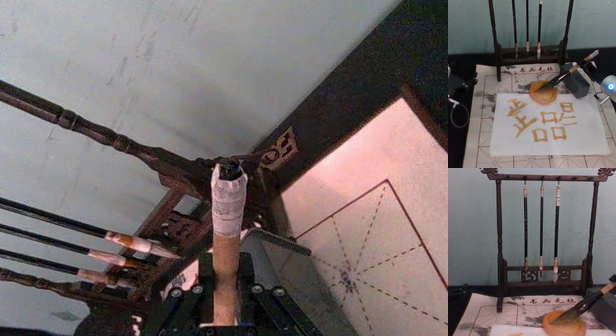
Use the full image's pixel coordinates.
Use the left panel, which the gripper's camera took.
Prompt: Depth reading at the brush at (227, 245), in meters?
Response: 0.141 m.

Prompt: Pixel (104, 147) or pixel (206, 215): which one is nearer the camera?
Response: Pixel (206, 215).

Prompt: Which is farther away in this picture, pixel (52, 66) or pixel (58, 188)?
Response: Pixel (58, 188).

Prompt: i need the depth for pixel (29, 12)
I need it in meters.
Response: 0.262 m.

